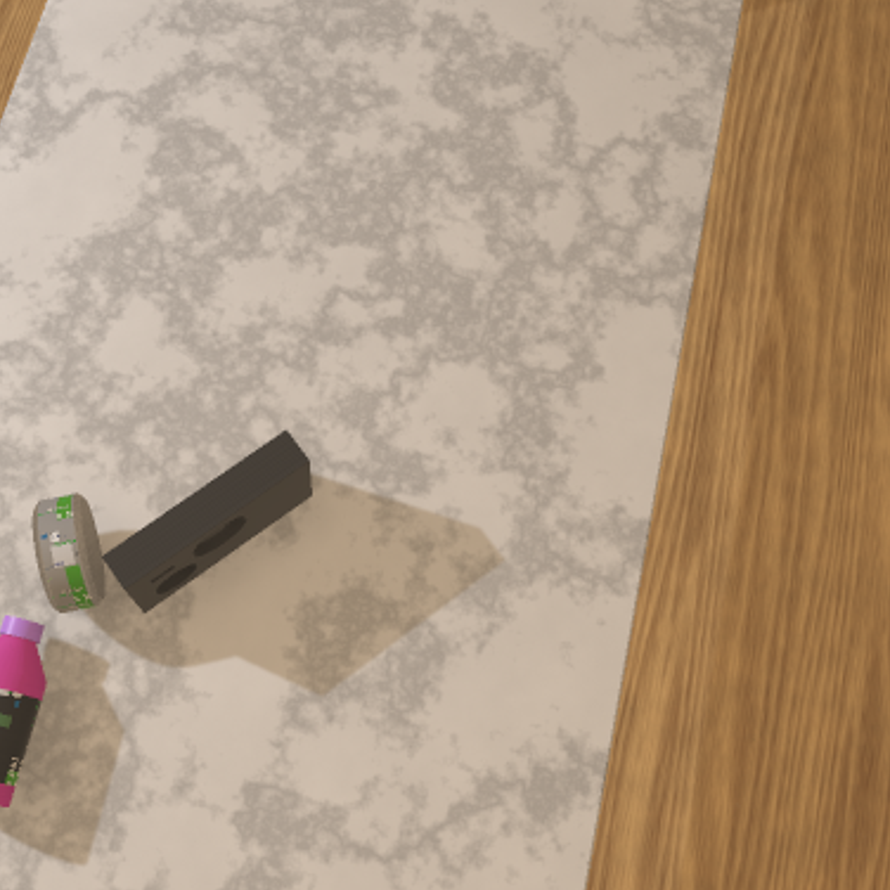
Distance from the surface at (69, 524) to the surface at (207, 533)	10.0 centimeters
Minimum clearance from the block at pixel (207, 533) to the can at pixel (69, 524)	1.2 centimeters
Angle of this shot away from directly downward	18 deg
